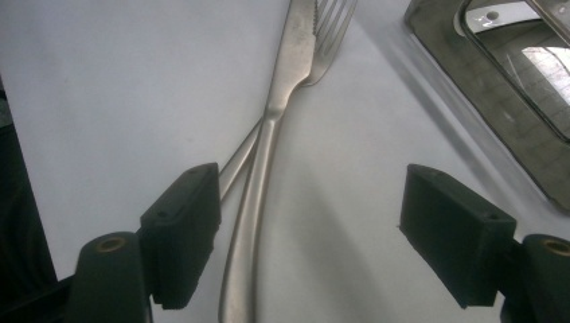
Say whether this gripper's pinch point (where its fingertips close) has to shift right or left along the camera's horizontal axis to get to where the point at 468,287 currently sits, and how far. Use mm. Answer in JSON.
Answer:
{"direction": "right", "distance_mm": 35}

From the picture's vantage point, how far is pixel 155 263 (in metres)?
0.067

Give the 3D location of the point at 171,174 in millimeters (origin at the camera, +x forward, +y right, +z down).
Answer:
(161, -62, 7)

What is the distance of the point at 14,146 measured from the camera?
0.242 metres

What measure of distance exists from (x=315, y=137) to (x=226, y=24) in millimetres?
97

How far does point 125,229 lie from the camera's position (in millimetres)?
153

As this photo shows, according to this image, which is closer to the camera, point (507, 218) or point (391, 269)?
point (507, 218)

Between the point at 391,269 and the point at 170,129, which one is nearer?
the point at 391,269

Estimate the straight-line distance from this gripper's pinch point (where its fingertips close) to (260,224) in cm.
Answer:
5.2

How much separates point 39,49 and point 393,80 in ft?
0.736

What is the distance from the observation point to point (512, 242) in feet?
0.215

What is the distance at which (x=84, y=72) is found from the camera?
0.181 meters

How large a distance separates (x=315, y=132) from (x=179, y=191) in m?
0.102

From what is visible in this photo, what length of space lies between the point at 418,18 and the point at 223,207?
0.519ft

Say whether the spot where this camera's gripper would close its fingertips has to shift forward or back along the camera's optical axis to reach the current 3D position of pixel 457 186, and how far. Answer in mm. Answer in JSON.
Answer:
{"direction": "back", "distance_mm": 31}

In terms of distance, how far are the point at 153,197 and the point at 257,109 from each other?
75mm

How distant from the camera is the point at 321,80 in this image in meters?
0.177

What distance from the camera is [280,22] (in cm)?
19.0

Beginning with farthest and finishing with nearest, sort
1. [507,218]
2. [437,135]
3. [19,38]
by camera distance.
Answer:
[19,38]
[437,135]
[507,218]

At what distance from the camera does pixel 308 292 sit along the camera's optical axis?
0.142m

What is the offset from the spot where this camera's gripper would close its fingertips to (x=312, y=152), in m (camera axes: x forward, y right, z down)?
(0.051, 0.007, -0.011)

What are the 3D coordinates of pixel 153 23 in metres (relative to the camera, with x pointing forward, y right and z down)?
(0.191, -0.086, -0.091)

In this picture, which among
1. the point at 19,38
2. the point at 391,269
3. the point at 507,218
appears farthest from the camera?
the point at 19,38

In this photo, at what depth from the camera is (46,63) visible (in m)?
0.183

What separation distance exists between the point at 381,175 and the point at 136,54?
0.167 meters

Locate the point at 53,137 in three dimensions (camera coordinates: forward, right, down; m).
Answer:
(0.169, -0.135, -0.014)

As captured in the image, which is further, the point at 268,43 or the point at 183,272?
the point at 268,43
